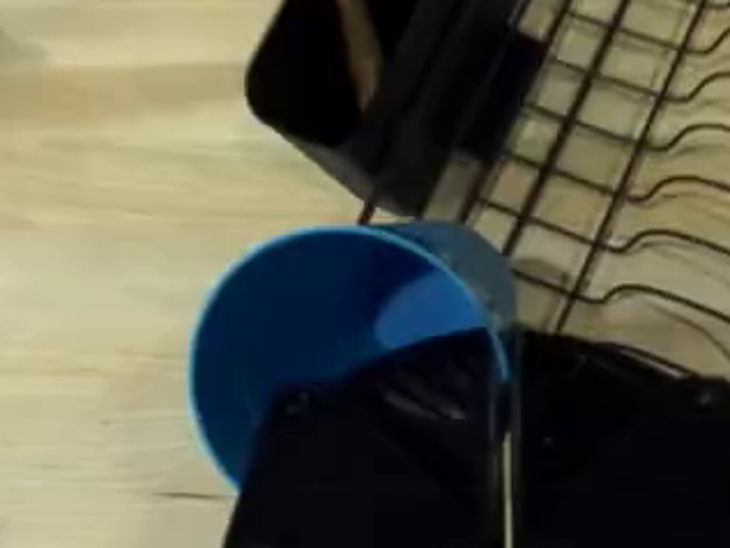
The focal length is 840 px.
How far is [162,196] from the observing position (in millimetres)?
473

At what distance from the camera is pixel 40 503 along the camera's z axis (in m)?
0.451

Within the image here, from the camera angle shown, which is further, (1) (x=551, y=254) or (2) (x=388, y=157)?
(1) (x=551, y=254)

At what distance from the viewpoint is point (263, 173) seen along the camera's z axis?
1.516 ft

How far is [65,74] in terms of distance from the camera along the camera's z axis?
1.651 feet

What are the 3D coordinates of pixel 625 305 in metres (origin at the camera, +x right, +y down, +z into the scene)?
(0.128, 0.015, 0.401)

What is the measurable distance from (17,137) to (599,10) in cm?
32.8

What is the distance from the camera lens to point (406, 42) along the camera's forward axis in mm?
315

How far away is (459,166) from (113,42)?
0.213m

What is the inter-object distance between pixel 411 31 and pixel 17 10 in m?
0.303

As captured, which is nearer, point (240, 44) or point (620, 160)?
point (620, 160)

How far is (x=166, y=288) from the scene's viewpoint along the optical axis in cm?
46.0

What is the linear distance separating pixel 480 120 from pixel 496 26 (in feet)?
0.146

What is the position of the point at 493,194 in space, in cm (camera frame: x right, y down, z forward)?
(6.6, -4.1, 42.7)

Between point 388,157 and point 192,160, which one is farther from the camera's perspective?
point 192,160

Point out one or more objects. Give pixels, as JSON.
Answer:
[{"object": "small sky-blue plastic tumbler", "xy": [341, 346]}]

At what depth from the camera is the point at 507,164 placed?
429mm

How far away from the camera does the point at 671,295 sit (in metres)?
0.395
